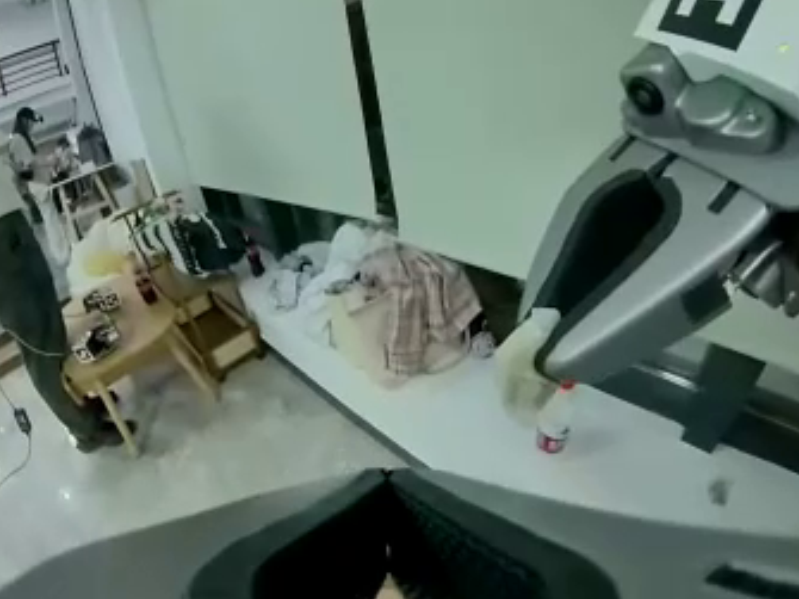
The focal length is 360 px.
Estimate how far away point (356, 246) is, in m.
1.002
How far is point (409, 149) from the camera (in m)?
0.824
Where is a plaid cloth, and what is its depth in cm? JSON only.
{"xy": [435, 304], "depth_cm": 85.9}
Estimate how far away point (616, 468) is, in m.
0.656
